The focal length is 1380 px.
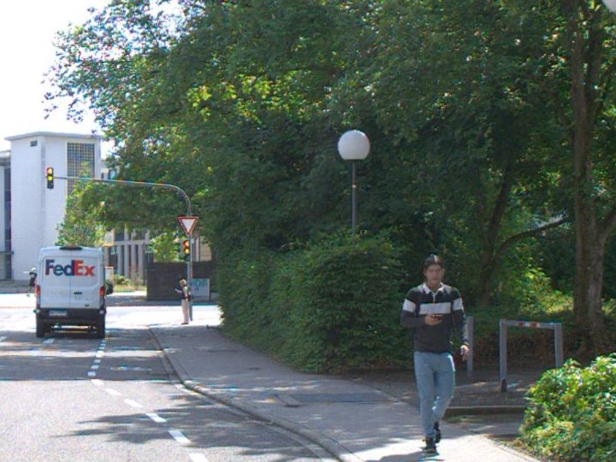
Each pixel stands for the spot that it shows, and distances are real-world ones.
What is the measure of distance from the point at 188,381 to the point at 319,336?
2578 millimetres

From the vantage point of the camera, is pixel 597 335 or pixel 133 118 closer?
pixel 597 335

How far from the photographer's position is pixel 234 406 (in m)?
17.6

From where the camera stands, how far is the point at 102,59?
4700 cm

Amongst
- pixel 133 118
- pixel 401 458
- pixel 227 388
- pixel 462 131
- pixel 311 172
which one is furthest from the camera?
pixel 133 118

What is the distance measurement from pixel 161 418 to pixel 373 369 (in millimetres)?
7105

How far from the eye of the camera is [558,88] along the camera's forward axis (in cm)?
2769

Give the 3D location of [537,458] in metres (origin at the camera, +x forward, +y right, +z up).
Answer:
(12.03, 1.95, -1.85)

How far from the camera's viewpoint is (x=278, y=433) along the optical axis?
14526 millimetres

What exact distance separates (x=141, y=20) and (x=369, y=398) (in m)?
29.1

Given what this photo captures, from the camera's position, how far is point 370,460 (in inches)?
469

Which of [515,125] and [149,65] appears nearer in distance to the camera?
[515,125]

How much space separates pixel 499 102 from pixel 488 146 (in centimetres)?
359

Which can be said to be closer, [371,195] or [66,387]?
[66,387]

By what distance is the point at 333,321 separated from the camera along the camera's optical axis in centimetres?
2271

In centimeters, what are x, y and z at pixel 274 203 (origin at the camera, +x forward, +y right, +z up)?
(2924, -72, 54)

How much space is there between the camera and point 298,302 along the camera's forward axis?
23681 mm

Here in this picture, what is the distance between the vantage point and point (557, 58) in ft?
85.3

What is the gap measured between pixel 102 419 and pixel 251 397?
3184mm

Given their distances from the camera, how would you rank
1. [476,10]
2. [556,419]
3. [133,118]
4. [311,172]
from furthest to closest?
[133,118] → [311,172] → [476,10] → [556,419]

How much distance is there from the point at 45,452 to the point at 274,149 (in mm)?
17223

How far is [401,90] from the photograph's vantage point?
2112 cm

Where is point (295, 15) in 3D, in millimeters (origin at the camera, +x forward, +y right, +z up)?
(28000, -279, 4119)
